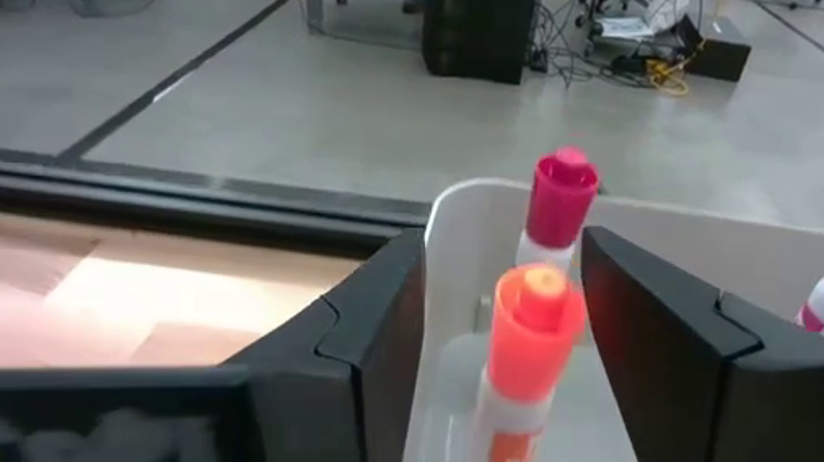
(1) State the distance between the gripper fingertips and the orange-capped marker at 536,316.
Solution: Around 0.6in to the orange-capped marker at 536,316.
